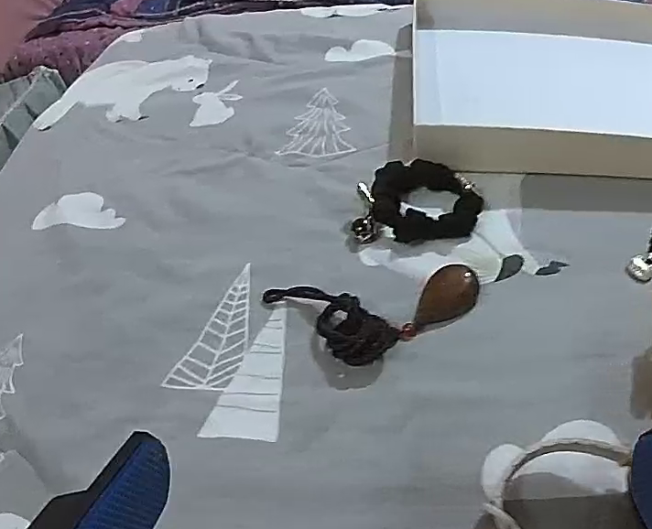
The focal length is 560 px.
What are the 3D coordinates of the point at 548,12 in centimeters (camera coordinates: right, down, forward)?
(20.0, -23.6, 45.8)

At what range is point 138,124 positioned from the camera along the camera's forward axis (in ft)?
1.388

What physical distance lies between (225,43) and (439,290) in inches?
14.01

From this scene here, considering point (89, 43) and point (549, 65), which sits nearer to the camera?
point (549, 65)

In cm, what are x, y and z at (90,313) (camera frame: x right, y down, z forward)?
(-13.1, 2.6, 29.4)

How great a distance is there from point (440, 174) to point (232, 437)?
0.187 m

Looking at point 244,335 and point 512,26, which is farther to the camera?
point 512,26

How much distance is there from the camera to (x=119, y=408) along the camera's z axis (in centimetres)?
25.1

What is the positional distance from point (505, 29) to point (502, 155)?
0.723 ft

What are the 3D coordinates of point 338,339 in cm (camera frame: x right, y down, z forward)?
(0.5, 3.3, 25.4)

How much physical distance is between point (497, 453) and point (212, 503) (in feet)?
0.392

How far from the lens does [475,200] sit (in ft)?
0.993

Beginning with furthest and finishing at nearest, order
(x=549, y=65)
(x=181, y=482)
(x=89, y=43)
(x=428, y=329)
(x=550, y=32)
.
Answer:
1. (x=89, y=43)
2. (x=550, y=32)
3. (x=549, y=65)
4. (x=428, y=329)
5. (x=181, y=482)

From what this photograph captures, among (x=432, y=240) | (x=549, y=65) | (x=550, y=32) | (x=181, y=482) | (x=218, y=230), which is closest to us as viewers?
(x=181, y=482)

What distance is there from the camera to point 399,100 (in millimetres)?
400

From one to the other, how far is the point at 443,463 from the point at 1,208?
35.5cm

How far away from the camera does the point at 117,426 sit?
24.4cm

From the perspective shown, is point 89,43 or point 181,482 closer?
point 181,482

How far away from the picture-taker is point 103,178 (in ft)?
1.243

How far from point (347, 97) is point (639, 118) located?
0.220 meters

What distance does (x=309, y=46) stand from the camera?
0.478m

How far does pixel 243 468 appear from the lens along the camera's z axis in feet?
0.742

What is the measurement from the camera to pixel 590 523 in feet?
0.617
